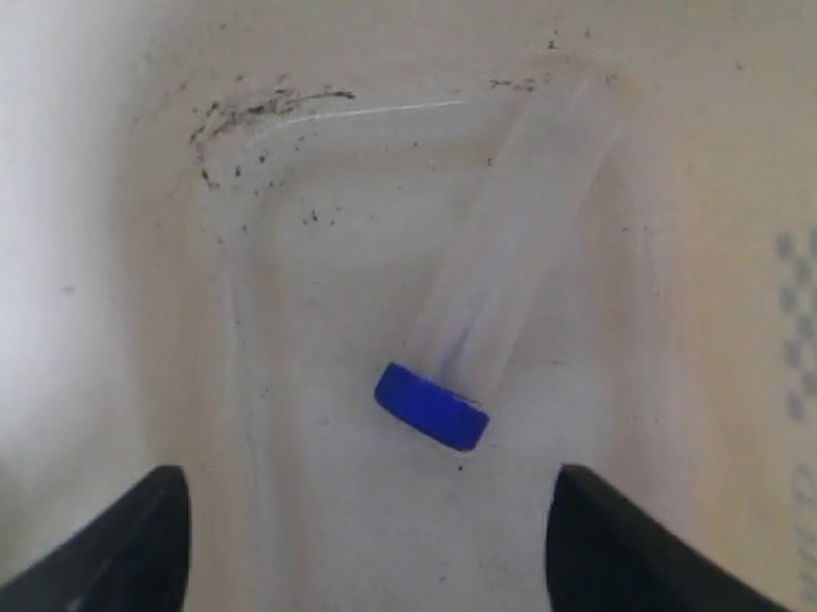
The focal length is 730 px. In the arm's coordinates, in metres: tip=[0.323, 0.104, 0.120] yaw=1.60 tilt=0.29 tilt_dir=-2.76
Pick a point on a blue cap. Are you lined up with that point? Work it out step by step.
Blue cap: at (435, 411)
Where the gripper would land: (399, 414)
Gap right in the picture ≈ 0.009 m
Gap up in the picture ≈ 0.002 m
Picture right, in the arm's axes = (cos(yaw), sin(yaw)) = (cos(1.60), sin(1.60)) = (-0.029, 1.000)
Picture up, in the arm's axes = (-sin(yaw), cos(yaw)) = (-1.000, -0.029)
Move = gap right × picture right + gap up × picture up = 0.009 × (-0.029, 1.000) + 0.002 × (-1.000, -0.029) = (-0.002, 0.009) m
Goal = tip + move = (0.323, 0.104) + (-0.002, 0.009) = (0.321, 0.113) m
Length of the move = √((-0.002)² + 0.009²) = 0.009 m
Lined up (within 0.02 m)? 0.009 < 0.02, so yes
